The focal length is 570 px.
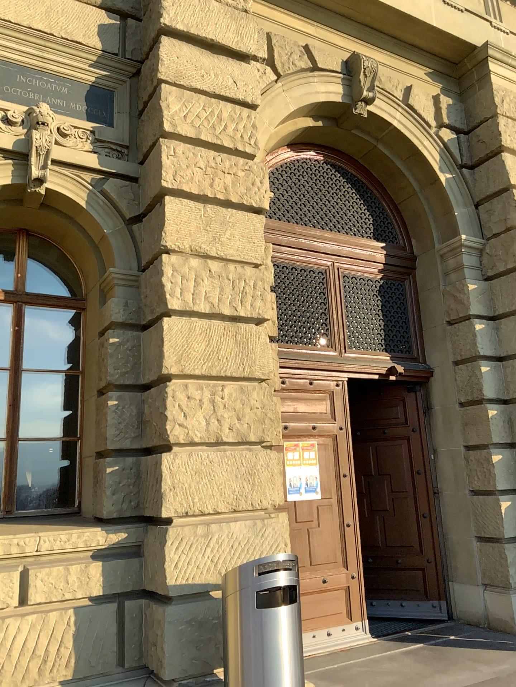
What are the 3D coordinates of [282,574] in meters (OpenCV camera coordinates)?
(0.16, 1.48, 3.56)

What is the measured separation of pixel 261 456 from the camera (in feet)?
14.6

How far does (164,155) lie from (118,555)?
124 inches

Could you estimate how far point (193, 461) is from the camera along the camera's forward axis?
4.18 meters

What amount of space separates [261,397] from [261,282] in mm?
991

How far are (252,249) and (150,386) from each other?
144 centimetres

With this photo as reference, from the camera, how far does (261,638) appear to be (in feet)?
11.1

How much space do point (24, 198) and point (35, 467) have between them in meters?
2.29

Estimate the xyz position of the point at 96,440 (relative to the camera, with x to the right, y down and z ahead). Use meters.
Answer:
(-1.26, 0.82, 4.50)

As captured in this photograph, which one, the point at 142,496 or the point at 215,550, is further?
the point at 142,496

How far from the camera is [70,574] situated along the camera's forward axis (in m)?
4.01

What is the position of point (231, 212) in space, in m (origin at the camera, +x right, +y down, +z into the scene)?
(-0.22, -1.06, 4.88)

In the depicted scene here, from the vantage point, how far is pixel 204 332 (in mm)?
4477

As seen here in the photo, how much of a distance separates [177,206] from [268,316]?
1.16m

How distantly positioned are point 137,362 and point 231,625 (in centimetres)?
206

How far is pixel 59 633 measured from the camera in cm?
394

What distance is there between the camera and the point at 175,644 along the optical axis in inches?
149

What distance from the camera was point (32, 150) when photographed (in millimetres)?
4711

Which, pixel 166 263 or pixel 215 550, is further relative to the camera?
pixel 166 263

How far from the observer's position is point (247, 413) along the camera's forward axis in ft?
14.7
